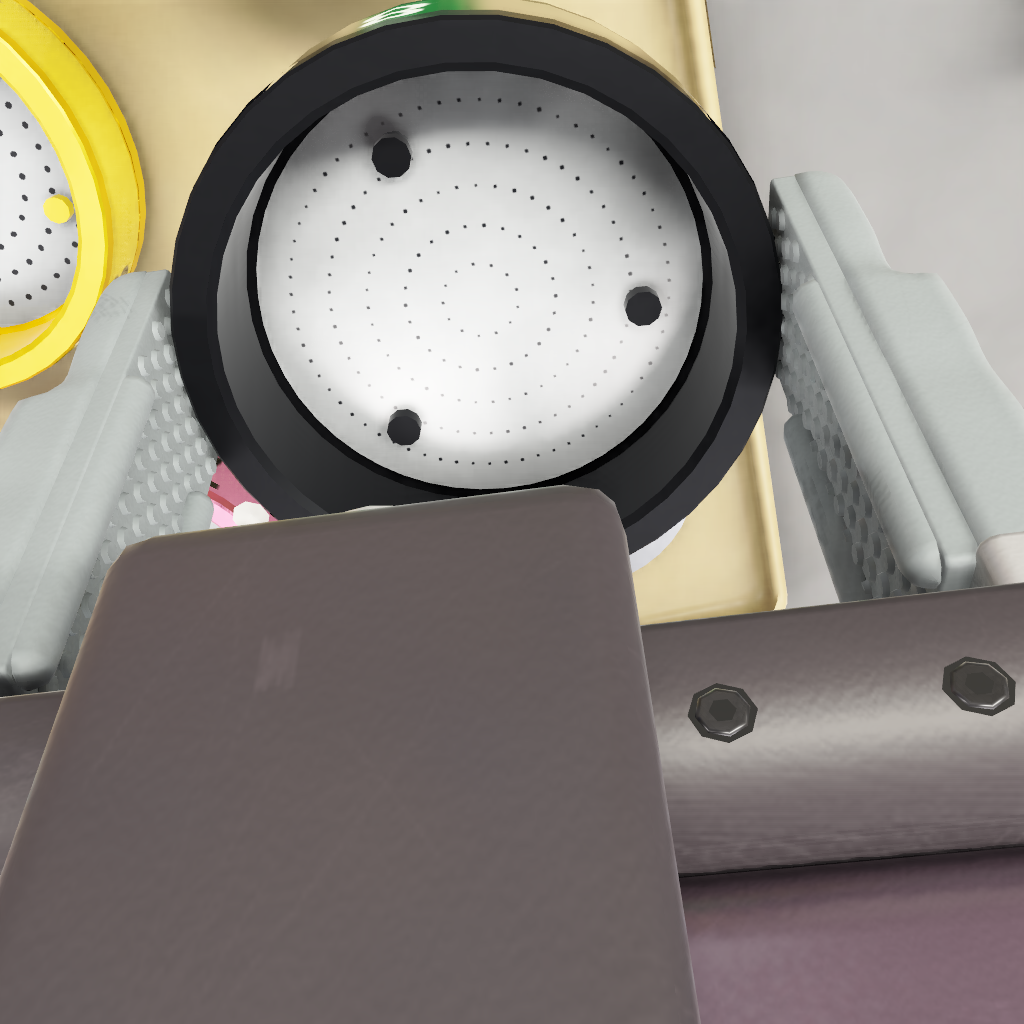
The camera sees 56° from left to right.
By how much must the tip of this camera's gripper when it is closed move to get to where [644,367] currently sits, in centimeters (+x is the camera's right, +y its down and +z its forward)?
(2.9, 0.8, 1.5)

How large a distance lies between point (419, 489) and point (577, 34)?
8.6 cm

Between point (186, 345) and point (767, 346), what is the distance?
0.281 feet

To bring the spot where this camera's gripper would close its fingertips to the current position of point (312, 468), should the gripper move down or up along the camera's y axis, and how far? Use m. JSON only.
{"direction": "down", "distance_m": 0.026}

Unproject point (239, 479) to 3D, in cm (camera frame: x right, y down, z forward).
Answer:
(-4.4, -0.5, 15.5)

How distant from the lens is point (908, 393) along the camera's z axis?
0.104 m

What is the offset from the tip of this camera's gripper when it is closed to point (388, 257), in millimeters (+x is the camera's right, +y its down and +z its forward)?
(-15, -8, 4)

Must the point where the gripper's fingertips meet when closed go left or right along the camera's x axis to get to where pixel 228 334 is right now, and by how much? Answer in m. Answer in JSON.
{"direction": "left", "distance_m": 0.038}

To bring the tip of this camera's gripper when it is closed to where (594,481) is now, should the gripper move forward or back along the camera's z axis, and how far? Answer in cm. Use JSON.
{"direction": "forward", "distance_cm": 2.2}

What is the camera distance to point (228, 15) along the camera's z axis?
213mm

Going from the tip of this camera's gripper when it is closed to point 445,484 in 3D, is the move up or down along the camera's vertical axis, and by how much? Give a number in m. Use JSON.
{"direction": "down", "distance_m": 0.028}

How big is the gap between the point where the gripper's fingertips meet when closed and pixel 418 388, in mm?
23

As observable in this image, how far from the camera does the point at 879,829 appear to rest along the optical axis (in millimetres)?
62

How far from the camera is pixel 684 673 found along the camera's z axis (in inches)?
2.84

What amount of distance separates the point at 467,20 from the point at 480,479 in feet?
0.269

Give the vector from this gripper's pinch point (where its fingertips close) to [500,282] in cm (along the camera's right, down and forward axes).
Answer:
(0.4, -0.4, 0.6)

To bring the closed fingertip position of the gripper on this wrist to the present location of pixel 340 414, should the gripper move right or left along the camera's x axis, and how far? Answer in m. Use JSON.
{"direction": "left", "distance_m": 0.025}

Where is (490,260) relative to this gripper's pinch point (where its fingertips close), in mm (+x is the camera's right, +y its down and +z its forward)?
(2, -8, 4)

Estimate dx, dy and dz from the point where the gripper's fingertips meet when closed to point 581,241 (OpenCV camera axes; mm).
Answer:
(17, -10, 2)

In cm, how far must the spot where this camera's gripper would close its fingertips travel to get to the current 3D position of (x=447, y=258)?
1.0
